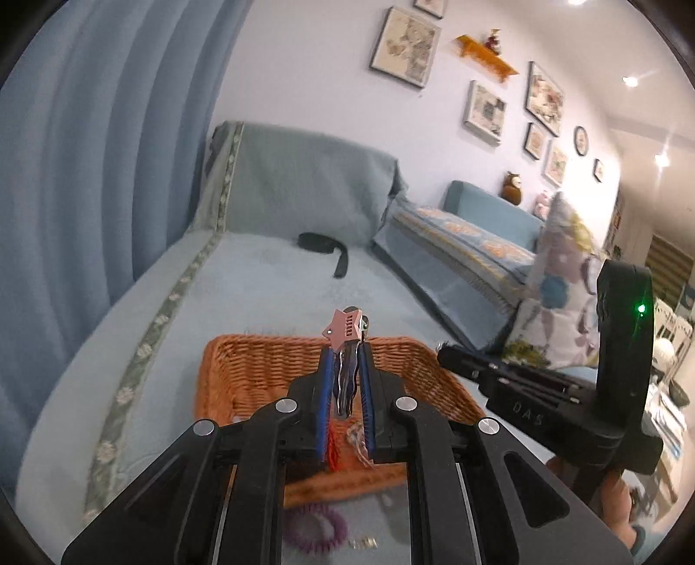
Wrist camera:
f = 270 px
How distant is the pink star hair clip @ (345, 330) from the black strap @ (322, 245)? (in mm) Roughly is fine. Reply in plain English. Answer: 851 millimetres
At what distance from the camera does the orange wicker basket @ (261, 360) appear? (in mm) Roughly is fine. Reply in plain English. Answer: Looks like 297 millimetres.
Report the depth value at the surface at (471, 99). (in mm) Roughly is fine. Reply in plain English. Answer: It's roughly 1120 millimetres from the lens.
is the black strap @ (322, 245) nearer to camera compared to the surface at (547, 375) Answer: no
How far are the surface at (547, 375) and the orange wicker basket @ (261, 360) from each other? (in mm) Roughly is fine. Reply in plain English. Answer: Straight line: 291 millimetres.
